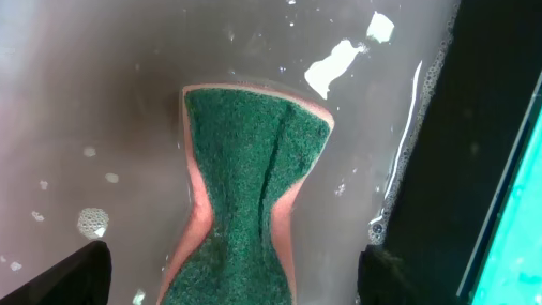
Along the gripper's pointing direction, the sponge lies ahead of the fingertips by 26 millimeters.
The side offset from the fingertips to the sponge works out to 8 millimeters to the right.
